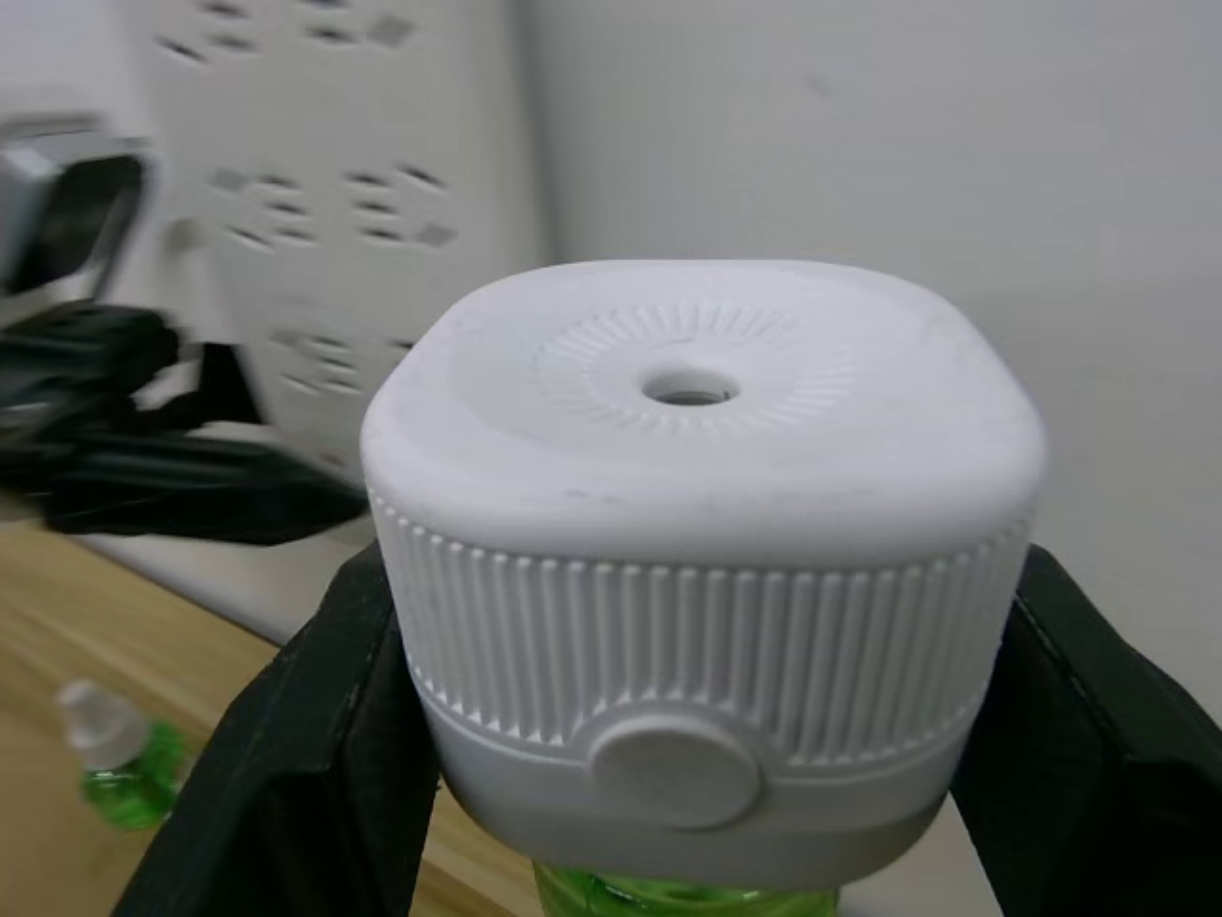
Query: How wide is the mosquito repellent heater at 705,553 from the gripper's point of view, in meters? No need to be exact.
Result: 0.05 m.
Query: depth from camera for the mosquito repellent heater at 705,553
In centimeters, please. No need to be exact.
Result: 5 cm.
